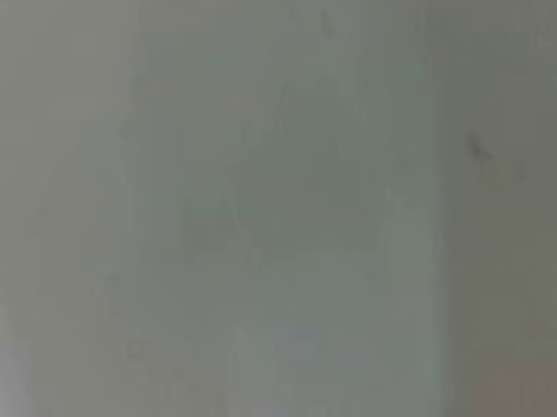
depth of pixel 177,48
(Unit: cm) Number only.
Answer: 22.6
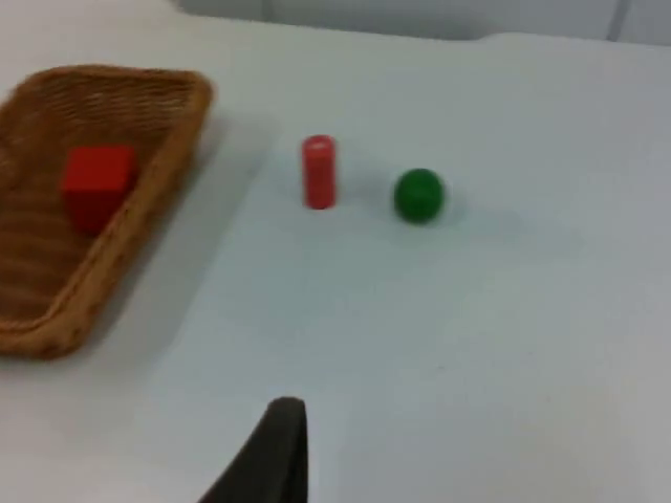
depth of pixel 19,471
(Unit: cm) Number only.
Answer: 40.7
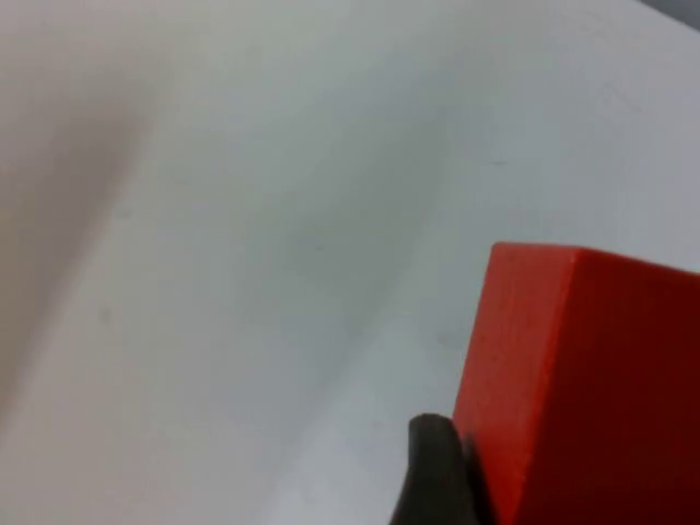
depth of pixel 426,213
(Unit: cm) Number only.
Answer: 39.6
